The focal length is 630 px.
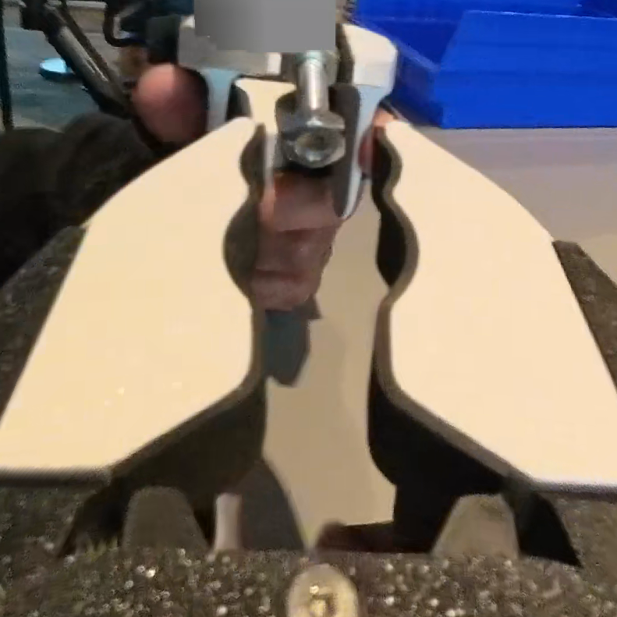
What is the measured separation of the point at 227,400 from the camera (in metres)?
0.073

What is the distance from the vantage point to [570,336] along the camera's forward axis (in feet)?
0.257

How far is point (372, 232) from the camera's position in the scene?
0.359 meters

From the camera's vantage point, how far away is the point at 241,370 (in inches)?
2.95

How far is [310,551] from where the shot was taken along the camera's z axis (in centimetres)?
21.2

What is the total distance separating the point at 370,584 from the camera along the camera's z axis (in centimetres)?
5.6

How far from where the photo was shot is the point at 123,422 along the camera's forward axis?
7.1cm

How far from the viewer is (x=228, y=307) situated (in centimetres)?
8.2

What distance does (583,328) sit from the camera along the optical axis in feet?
0.260
